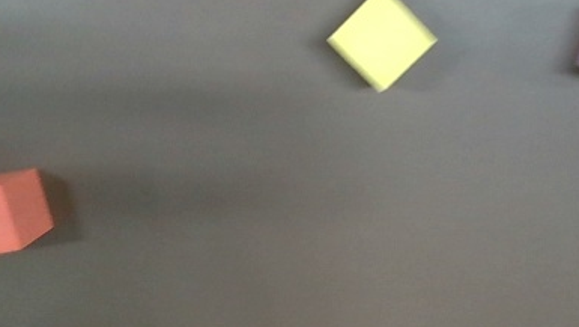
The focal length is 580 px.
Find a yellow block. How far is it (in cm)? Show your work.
Location: (382, 38)
Endpoints: (353, 68), (410, 11)
Apparent size = sqrt((410 - 353)^2 + (68 - 11)^2) = 81 px
Actual size ≈ 6.5 cm
Depth = focal length * actual size / apparent size = 580 * 6.5 / 81 = 46.5 cm
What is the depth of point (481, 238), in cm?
57.4
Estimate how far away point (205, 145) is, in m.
0.558
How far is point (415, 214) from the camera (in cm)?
57.0
